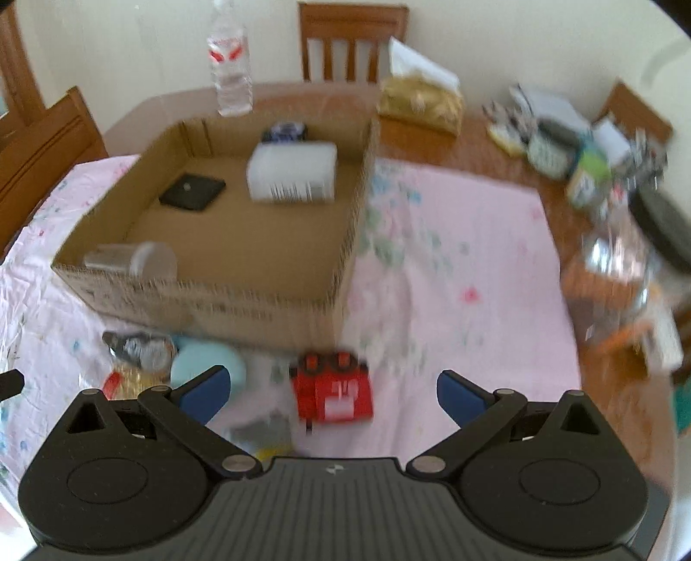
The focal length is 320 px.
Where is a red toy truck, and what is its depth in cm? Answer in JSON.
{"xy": [333, 391], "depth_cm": 19.6}
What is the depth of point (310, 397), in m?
0.198
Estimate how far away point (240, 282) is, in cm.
25.8
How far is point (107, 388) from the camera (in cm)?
17.4
